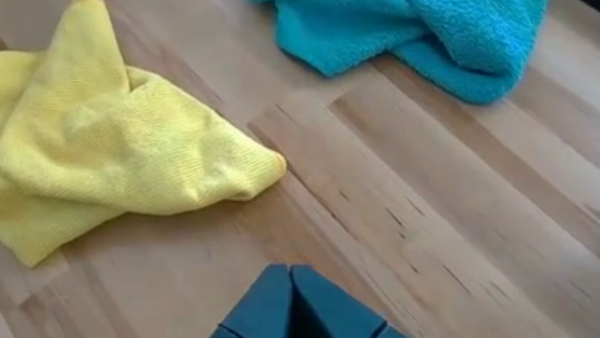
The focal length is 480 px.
distance from camera to point (96, 282)? No need to be exact.

about 25 cm

Please report the distance between the lens and point (569, 22). No need to be exact.

about 34 cm

Estimate the extra distance from the camera to point (425, 214) compared with point (133, 329). No need to be exact.

about 4 cm

What's the camera depth reading for point (497, 217)? No need to be exact.

about 27 cm

Give me the direct distance from point (133, 329) to point (569, 22). No need to be exact.

about 33 cm

Can you measure point (170, 183) to point (497, 217)? No need to be exact.

about 18 cm

Point (170, 183) is less than 40 cm from camera, true? True or false?

true

Along the viewing direction, how far away is point (544, 285)? No need to be exact.

about 26 cm

